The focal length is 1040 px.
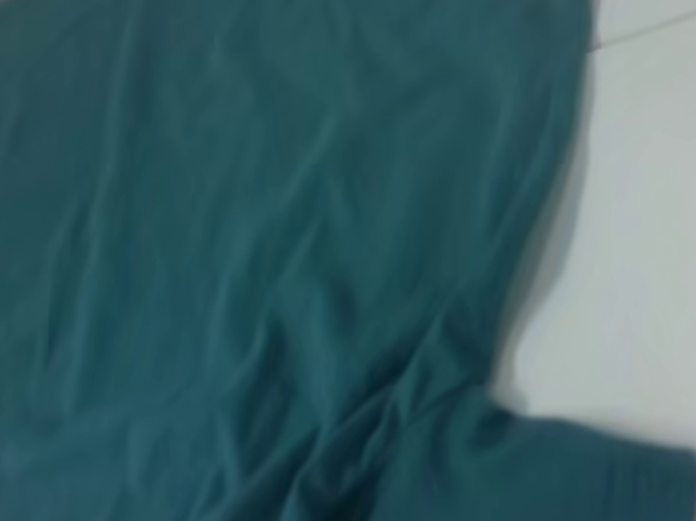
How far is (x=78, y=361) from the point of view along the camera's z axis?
1.448 feet

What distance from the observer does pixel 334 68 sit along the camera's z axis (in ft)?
1.57

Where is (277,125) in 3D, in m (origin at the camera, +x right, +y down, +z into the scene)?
(-0.032, -0.062, 0.474)

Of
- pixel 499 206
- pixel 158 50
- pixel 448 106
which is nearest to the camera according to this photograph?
pixel 499 206

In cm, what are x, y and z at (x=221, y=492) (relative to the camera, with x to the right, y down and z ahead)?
(-4.2, 7.7, 34.8)

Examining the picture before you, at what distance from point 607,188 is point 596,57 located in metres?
0.07

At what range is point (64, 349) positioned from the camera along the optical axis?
17.84 inches

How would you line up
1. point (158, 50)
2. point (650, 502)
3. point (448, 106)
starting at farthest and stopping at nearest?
point (158, 50) → point (448, 106) → point (650, 502)

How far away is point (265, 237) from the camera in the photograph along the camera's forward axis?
0.42 metres

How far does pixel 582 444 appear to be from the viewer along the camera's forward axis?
288 millimetres

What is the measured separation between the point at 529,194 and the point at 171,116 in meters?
0.24

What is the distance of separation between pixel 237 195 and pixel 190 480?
0.464 feet

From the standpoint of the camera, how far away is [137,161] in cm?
52.3

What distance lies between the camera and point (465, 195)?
374mm

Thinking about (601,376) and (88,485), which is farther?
(88,485)

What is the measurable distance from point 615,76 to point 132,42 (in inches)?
13.11

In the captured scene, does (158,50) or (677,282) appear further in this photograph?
(158,50)

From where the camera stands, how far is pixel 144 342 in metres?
0.42

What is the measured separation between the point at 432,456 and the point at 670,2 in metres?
0.19

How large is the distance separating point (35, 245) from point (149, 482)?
7.93 inches

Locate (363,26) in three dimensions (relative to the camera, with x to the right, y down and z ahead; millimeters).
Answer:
(7, -108, 486)

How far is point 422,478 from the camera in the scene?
0.31 meters
